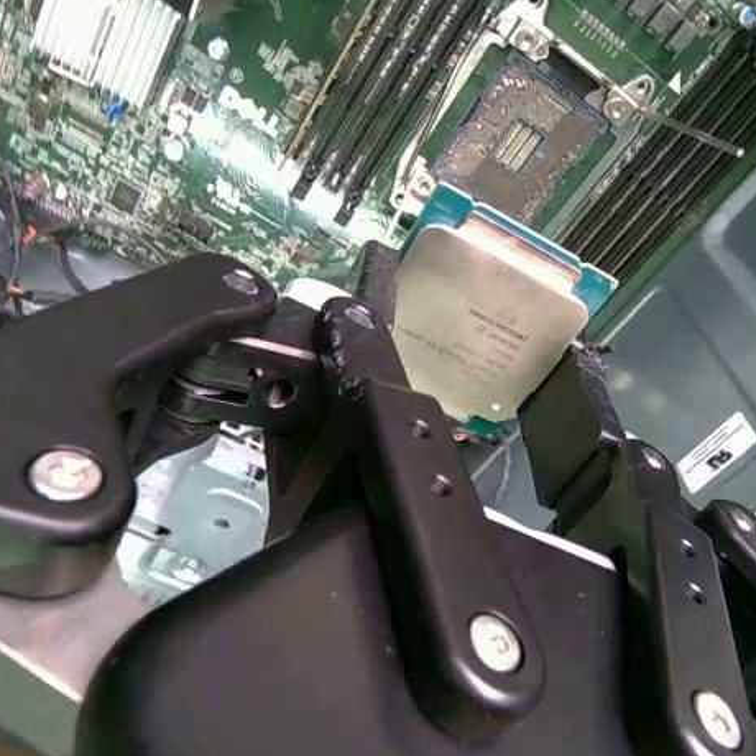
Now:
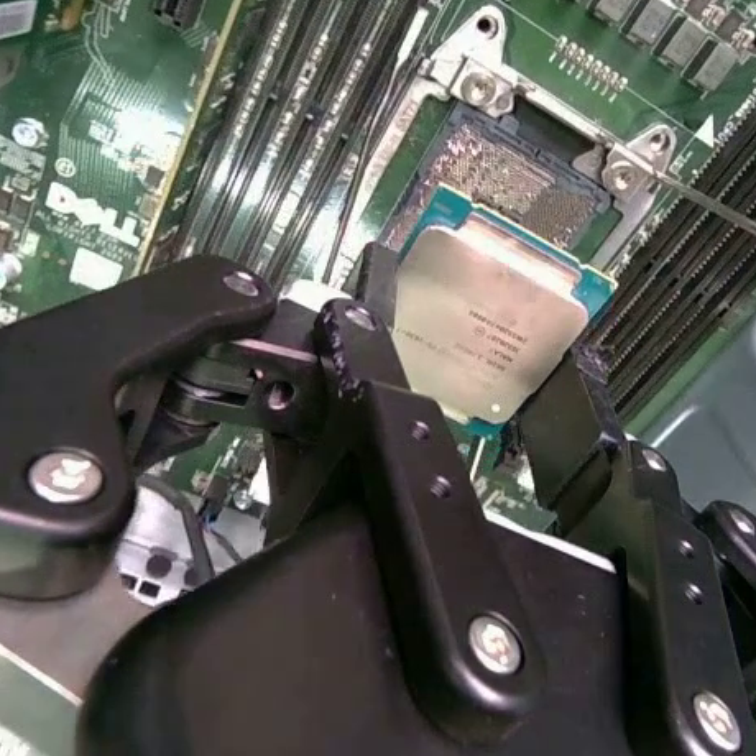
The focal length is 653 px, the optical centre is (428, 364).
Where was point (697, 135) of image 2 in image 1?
[669, 85]
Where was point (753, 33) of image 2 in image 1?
[708, 17]
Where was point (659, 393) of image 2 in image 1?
[634, 278]
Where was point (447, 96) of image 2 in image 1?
[505, 44]
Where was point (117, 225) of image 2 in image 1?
[264, 121]
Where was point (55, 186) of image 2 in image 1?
[227, 88]
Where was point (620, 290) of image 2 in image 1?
[611, 193]
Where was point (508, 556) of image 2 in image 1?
on the gripper
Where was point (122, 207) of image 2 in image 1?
[271, 107]
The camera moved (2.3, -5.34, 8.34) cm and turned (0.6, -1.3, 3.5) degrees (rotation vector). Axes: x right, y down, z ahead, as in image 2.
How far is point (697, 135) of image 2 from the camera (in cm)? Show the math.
Match in image 1: (669, 85)
Lens distortion: small
With the camera's turn undone = (669, 85) rotated by (-0.6, 1.3, -3.5) degrees = (667, 76)
Parallax in y = 76 − 135 = -59 px
Pixels from centre = 76 − 364 = -288 px
Depth = (focal length × move down − pixels from centre × move ahead) / parallax = (653 × (-5.34) − (-288) × 8.34) / (-59) = (-3487.02 − (-2401.92)) / (-59) = -1085.1 / (-59) = 18.4 cm
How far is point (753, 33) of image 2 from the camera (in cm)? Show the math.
Match in image 1: (708, 17)
Lens distortion: small
With the camera's turn undone = (708, 17) rotated by (-0.6, 1.3, -3.5) degrees = (702, 5)
Parallax in x = 702 − 753 = -51 px
Pixels from centre = 702 − 428 = 274 px
Depth = (focal length × move right − pixels from centre × move ahead) / parallax = (653 × 2.3 − 274 × 8.34) / (-51) = (1501.9 − 2285.16) / (-51) = -783.26 / (-51) = 15.4 cm
